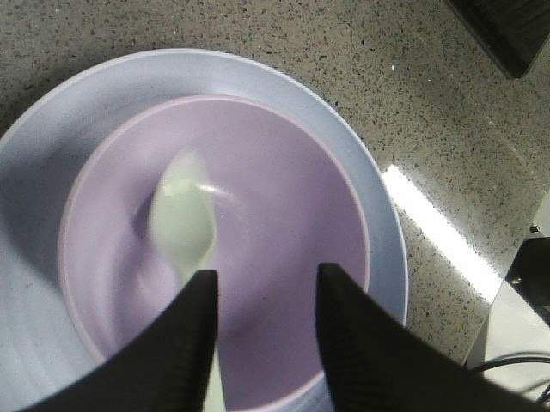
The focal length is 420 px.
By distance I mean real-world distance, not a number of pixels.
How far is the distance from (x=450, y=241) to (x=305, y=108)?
14.7 centimetres

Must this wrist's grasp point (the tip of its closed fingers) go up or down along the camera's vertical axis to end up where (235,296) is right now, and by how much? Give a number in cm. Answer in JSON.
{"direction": "down", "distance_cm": 2.8}

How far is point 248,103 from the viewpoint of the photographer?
194 millimetres

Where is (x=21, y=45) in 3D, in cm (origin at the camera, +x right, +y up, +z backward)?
(-12.3, 7.1, -21.5)

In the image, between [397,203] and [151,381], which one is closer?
[151,381]

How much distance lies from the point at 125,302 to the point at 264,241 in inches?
3.06

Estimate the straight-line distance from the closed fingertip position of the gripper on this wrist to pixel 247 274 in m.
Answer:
0.113

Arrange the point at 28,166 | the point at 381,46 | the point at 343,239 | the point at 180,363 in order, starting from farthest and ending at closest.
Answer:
the point at 381,46 > the point at 343,239 > the point at 28,166 > the point at 180,363

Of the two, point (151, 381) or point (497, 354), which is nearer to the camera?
point (151, 381)

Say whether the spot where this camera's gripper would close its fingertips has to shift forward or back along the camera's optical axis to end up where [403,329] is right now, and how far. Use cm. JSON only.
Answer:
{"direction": "back", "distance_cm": 3.5}

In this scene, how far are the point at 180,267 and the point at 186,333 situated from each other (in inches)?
5.16

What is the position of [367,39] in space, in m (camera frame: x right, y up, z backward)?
(0.072, 0.107, -0.312)

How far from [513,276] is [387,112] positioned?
10.08 inches

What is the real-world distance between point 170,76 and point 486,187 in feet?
0.818

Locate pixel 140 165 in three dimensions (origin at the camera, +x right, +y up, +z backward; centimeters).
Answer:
(-6.0, 1.0, -20.2)

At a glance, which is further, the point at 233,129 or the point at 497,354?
the point at 497,354

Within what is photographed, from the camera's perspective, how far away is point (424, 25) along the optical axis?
1.115 feet

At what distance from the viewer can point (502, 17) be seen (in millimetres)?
373

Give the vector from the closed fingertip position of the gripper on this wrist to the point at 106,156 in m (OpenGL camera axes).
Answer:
(-0.066, 0.042, -0.055)

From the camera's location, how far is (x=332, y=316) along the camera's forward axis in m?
0.114

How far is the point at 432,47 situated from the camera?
338mm

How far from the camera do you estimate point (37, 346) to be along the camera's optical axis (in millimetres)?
179

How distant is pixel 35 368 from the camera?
0.175 metres

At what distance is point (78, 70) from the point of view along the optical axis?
222 mm

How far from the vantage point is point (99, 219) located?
7.49 inches

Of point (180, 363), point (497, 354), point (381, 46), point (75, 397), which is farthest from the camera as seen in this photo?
point (497, 354)

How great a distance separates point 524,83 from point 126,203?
34.7 cm
